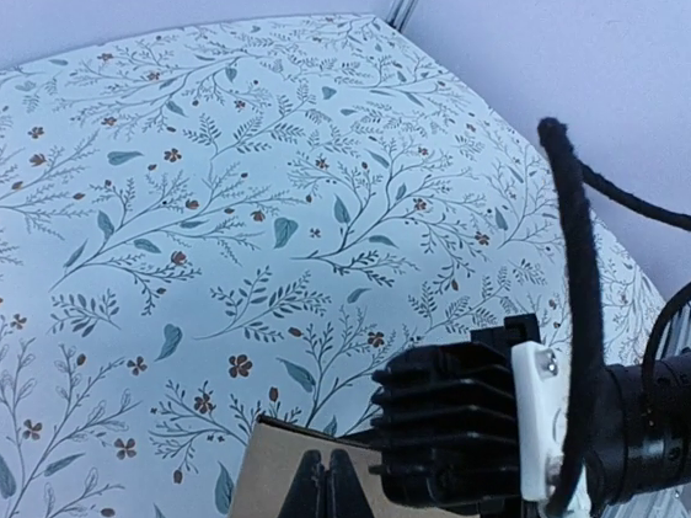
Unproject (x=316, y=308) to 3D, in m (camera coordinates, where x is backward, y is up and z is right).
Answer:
(-0.312, -0.037, -0.022)

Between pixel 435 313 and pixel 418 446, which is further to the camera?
pixel 435 313

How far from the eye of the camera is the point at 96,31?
0.395 m

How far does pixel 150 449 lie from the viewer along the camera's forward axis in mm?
216

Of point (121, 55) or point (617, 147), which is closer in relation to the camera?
point (121, 55)

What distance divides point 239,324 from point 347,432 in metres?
0.105

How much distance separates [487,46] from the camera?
0.629 m

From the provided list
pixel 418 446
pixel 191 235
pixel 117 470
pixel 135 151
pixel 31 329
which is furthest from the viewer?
pixel 135 151

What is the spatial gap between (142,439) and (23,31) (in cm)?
45.1

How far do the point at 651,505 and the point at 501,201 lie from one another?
38.7 cm

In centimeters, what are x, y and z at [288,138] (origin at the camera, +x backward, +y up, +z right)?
(-40.7, 12.1, -5.7)

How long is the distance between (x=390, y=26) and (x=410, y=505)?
2.697 feet

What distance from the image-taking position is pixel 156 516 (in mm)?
195

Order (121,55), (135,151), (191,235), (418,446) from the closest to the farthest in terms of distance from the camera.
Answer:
(418,446) → (191,235) → (135,151) → (121,55)

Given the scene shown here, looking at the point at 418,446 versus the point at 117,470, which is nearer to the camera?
the point at 418,446

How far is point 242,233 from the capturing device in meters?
0.326

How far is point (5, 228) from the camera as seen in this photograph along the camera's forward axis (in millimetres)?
251

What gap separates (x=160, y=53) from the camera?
16.75 inches

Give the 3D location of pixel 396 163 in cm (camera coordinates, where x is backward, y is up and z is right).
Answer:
(-44.3, 10.3, 5.6)

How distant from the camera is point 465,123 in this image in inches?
21.66

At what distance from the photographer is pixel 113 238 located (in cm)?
28.3

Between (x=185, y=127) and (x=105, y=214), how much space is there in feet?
0.418

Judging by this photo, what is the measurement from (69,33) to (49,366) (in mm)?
395
